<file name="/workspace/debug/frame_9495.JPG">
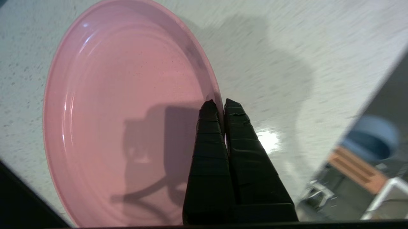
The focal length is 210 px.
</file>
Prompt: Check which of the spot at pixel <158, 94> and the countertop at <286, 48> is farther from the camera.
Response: the countertop at <286, 48>

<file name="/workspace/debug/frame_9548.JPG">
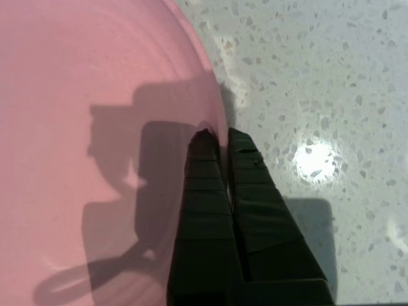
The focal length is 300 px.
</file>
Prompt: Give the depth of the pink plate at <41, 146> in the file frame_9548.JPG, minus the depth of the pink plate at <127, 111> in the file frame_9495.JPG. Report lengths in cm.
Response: -2.9 centimetres

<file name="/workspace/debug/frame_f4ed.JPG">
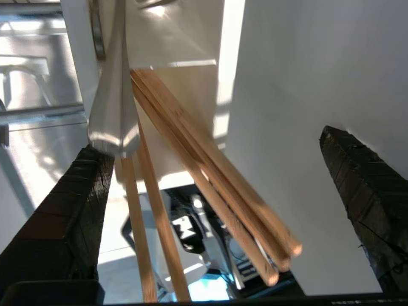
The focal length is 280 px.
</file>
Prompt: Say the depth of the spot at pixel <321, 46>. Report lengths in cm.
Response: about 14.3 centimetres

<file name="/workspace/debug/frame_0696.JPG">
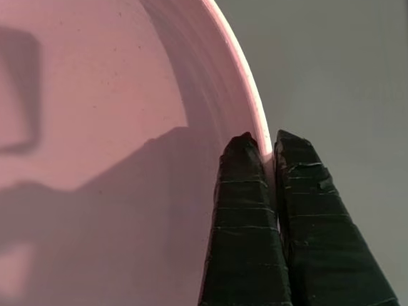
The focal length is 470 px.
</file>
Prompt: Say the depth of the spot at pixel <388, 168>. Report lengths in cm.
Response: about 28.9 centimetres

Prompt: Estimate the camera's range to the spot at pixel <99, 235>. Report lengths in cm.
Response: about 18.0 centimetres

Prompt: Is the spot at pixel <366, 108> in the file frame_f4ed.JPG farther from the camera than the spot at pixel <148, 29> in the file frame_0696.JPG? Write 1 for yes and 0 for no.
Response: 0

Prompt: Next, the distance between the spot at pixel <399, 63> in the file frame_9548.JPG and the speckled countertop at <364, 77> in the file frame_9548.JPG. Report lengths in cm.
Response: about 1.5 centimetres

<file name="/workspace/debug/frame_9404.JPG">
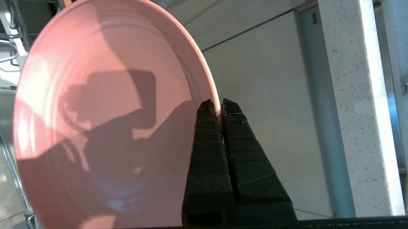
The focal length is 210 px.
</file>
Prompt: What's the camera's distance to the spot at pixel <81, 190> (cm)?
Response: about 19.3 centimetres

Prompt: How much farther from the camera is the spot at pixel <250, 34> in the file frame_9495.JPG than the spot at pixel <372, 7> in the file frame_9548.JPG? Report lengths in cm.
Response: 8.5 centimetres

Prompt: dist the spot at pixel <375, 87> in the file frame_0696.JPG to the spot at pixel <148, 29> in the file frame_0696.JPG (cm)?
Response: about 17.5 centimetres

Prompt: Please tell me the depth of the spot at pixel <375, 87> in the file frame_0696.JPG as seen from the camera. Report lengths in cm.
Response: about 28.4 centimetres

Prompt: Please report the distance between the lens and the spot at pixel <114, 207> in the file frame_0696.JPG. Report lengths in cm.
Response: about 17.7 centimetres

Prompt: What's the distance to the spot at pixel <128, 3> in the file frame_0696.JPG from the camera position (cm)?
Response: about 16.3 centimetres

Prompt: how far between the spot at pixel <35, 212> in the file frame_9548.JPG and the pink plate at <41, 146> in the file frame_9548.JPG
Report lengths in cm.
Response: about 3.4 centimetres

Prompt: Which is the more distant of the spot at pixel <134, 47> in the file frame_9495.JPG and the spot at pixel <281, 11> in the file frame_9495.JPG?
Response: the spot at pixel <281, 11> in the file frame_9495.JPG

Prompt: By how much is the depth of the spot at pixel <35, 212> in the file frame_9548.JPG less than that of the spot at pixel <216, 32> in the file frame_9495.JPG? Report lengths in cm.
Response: 7.3 centimetres

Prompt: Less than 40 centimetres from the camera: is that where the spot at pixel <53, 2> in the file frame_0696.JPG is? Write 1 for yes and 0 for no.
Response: 1

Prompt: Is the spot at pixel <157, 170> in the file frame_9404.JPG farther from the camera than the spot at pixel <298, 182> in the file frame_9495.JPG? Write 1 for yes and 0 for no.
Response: 0

